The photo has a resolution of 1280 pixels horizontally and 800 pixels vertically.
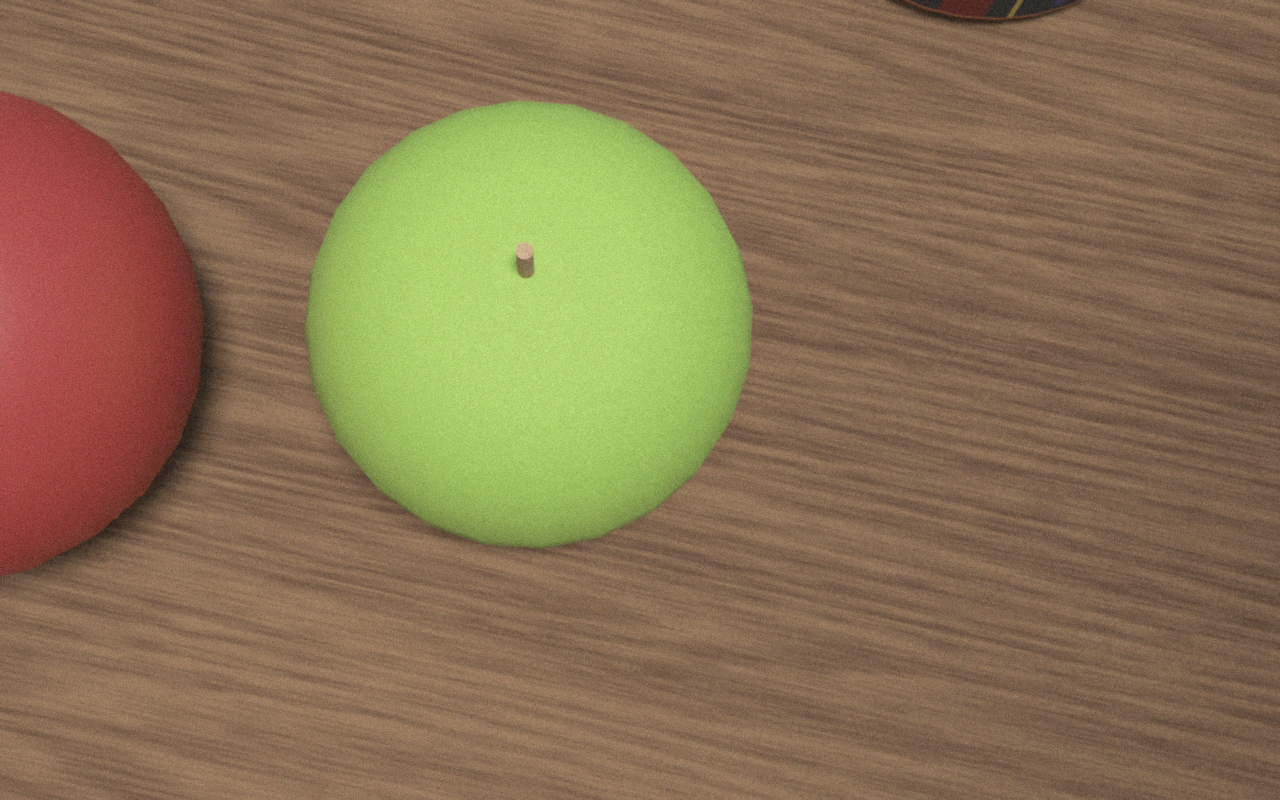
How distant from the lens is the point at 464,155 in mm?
233

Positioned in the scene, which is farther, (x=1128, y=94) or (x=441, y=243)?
(x=1128, y=94)

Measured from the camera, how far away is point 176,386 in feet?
0.801

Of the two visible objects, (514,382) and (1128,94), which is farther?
(1128,94)

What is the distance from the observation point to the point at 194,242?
11.53 inches

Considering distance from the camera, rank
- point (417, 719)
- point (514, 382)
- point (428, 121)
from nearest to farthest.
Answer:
point (514, 382) → point (417, 719) → point (428, 121)

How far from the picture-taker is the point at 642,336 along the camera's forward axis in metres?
0.227

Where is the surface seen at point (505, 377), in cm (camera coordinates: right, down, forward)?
(-2.0, -0.3, 22.3)

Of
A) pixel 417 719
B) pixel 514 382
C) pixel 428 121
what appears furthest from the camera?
pixel 428 121

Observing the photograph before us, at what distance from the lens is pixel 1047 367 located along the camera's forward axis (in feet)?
0.973

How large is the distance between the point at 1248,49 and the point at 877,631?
0.143 meters

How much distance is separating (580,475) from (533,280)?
0.101ft

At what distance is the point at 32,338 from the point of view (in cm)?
21.9

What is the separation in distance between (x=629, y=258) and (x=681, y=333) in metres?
0.014

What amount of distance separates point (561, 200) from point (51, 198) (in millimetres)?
76

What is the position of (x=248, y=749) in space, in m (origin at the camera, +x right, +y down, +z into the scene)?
(-0.071, 0.063, 0.275)

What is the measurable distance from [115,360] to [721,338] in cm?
9.2

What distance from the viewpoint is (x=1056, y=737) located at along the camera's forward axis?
11.15 inches

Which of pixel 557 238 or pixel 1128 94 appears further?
pixel 1128 94

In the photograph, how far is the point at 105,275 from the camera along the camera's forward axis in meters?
0.228

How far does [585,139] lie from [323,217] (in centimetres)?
7.9

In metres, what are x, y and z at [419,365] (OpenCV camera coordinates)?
(-0.033, -0.005, 0.225)

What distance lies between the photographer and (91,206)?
230 mm
